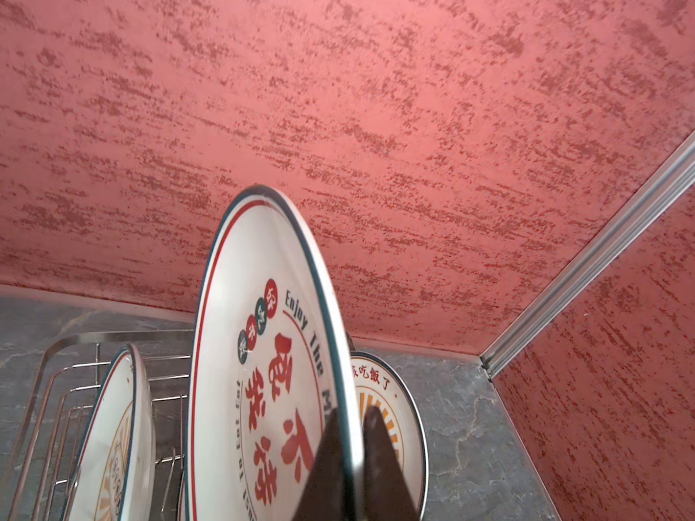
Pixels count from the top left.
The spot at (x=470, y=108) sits 375 mm from the camera.
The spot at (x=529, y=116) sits 395 mm from the camera.
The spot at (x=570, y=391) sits 589 mm from the camera.
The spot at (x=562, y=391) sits 602 mm from the camera.
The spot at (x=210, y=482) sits 199 mm from the camera.
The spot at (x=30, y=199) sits 369 mm from the camera.
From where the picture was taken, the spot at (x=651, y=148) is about 464 mm away.
